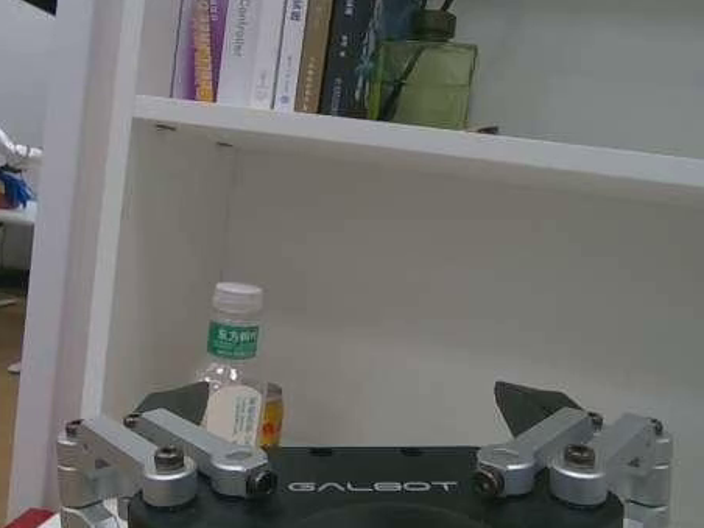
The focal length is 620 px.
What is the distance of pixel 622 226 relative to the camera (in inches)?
25.28

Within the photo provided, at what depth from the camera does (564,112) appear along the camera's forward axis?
645 mm

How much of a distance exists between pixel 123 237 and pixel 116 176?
0.163ft

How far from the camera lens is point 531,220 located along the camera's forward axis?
65.6 cm

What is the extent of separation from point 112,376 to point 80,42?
17.72 inches

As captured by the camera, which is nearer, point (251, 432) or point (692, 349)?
point (251, 432)

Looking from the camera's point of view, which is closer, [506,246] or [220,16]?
[220,16]

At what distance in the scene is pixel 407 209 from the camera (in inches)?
26.62

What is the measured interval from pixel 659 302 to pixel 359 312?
0.313m

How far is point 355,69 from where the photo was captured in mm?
495

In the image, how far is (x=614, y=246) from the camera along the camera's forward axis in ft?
2.116

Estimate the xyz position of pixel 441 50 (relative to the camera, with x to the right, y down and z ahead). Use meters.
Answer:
(0.078, -0.188, 0.537)

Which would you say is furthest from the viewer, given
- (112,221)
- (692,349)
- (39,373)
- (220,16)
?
(39,373)

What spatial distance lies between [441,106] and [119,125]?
274mm

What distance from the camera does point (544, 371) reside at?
2.189 feet

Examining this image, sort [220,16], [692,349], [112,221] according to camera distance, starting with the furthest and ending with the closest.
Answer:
[692,349] > [220,16] > [112,221]

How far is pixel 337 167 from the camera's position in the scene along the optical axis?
0.685 m

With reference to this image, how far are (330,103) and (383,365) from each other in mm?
321

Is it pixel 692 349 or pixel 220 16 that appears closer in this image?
pixel 220 16

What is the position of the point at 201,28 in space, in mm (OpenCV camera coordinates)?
(-130, -203, 517)

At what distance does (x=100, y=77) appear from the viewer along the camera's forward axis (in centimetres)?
73.8

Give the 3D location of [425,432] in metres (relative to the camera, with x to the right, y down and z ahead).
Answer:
(0.082, 0.189, 0.695)

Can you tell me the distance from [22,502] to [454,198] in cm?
68.7
